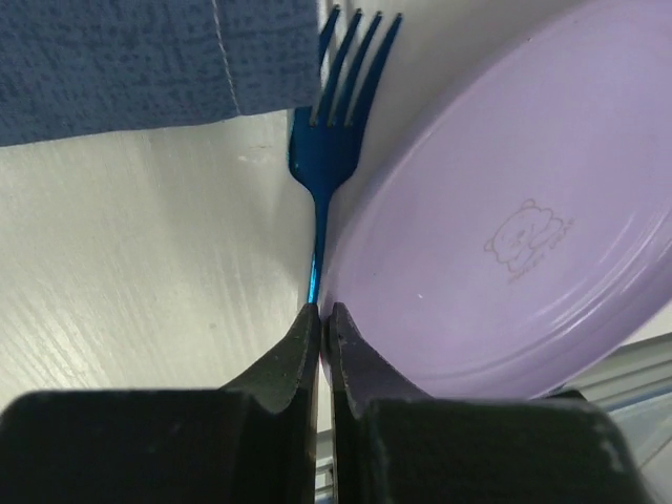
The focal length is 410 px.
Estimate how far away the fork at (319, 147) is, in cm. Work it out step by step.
Physical size ≈ 2.4 cm
Edges: (290, 138), (359, 159)
Apparent size = √((359 − 290)² + (159 − 138)²) = 72 px
Distance = focal length × physical size / apparent size = 410 × 2.4 / 72 = 13.7 cm
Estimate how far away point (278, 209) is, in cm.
13.9
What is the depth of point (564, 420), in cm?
3.3
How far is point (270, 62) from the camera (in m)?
0.096
